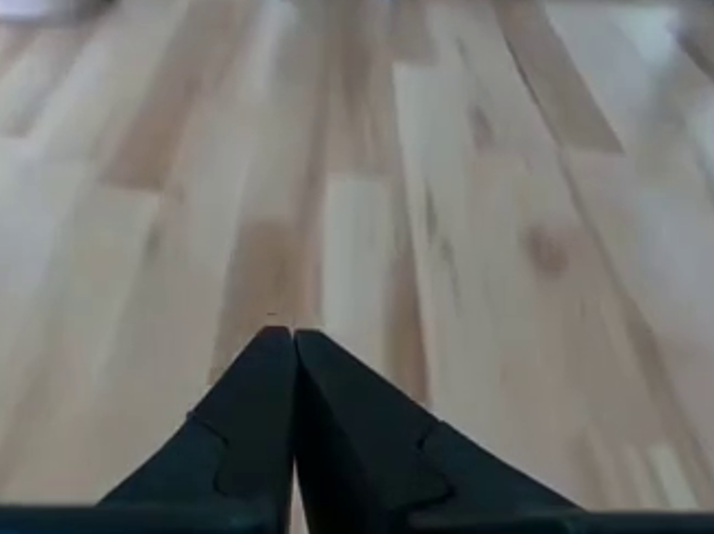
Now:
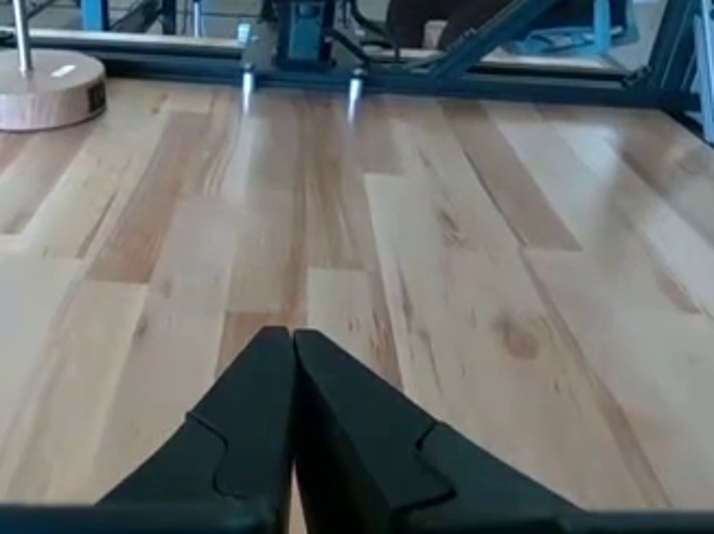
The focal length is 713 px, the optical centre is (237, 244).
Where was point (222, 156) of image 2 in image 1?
[242, 45]
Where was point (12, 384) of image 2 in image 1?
[20, 299]
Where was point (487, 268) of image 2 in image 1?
[519, 172]
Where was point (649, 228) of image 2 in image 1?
[701, 126]
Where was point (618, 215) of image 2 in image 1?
[669, 111]
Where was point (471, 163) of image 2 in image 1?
[512, 51]
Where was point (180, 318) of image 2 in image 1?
[193, 228]
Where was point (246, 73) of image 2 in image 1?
out of view
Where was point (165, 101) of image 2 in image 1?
out of view
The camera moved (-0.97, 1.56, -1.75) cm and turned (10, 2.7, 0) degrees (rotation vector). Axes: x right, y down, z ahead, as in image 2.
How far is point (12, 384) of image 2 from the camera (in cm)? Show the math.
Match in image 1: (20, 299)
Lens distortion: small
With the camera's turn undone = (20, 299) rotated by (-10, -2.7, 0) degrees = (-24, 429)
Parallax in y = 429 - 384 = 45 px
Pixels from centre = 429 - 244 = 185 px
Depth = (focal length * move down - pixels from centre * move ahead) / parallax = (713 * 1.56 - 185 * (-1.75)) / 45 = (1112.28 - (-323.75)) / 45 = 1436.03 / 45 = 31.9 cm
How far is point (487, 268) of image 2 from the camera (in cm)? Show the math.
Match in image 1: (519, 172)
Lens distortion: small
With the camera's turn undone = (519, 172) rotated by (-10, -2.7, 0) degrees = (480, 297)
Parallax in y = 297 - 268 = 29 px
Pixels from centre = 297 - 244 = 53 px
Depth = (focal length * move down - pixels from centre * move ahead) / parallax = (713 * 1.56 - 53 * (-1.75)) / 29 = (1112.28 - (-92.75)) / 29 = 1205.03 / 29 = 41.6 cm
